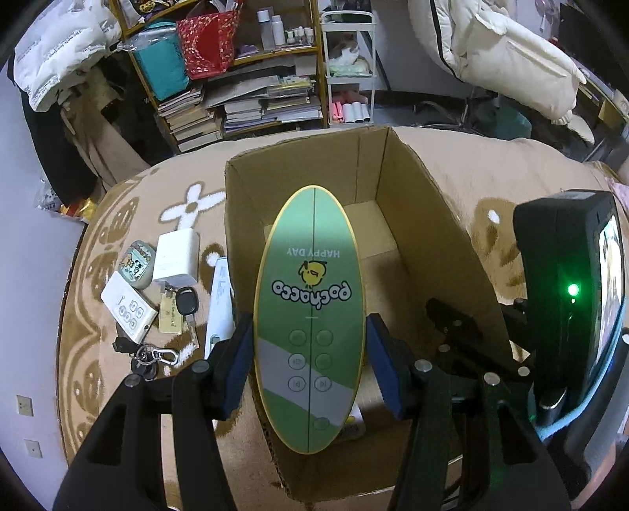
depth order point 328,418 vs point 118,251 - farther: Point 118,251
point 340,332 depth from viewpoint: 11.5 centimeters
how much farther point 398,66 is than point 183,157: 52.1 centimeters
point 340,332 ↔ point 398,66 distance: 136.2 centimeters
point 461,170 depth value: 31.1 centimeters
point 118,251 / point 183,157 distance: 21.1 centimeters
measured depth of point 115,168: 74.1 centimeters
